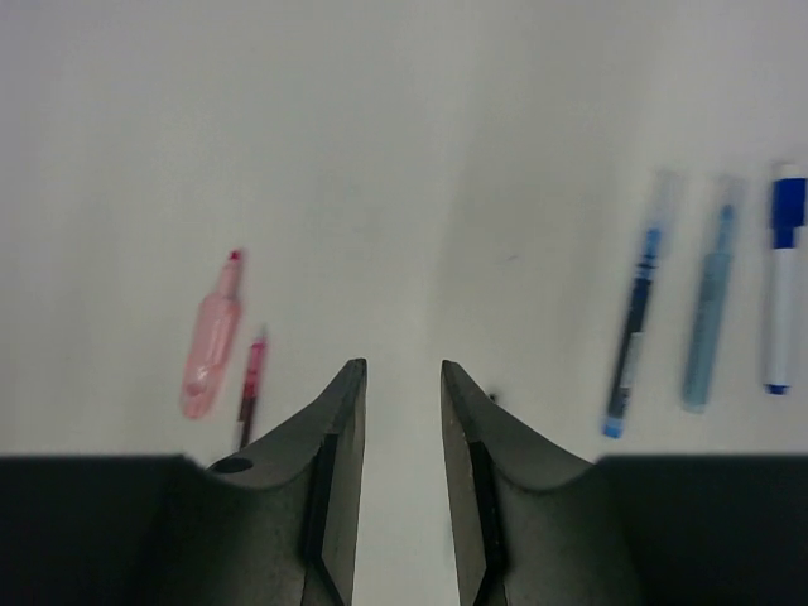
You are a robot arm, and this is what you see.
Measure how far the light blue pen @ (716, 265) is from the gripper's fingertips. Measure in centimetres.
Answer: About 18.7 centimetres
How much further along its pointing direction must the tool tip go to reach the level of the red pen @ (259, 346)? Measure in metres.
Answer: About 0.109 metres
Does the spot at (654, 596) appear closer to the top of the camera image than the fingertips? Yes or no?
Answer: No
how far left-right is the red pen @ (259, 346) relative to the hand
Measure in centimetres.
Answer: Left 9.6 centimetres
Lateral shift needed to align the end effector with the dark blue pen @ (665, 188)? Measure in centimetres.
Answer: Right 13.6 centimetres
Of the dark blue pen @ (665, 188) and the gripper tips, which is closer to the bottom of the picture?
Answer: The gripper tips
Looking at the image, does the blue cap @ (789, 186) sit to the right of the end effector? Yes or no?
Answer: Yes
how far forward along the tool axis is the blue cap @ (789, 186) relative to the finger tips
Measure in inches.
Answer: About 4.4 inches
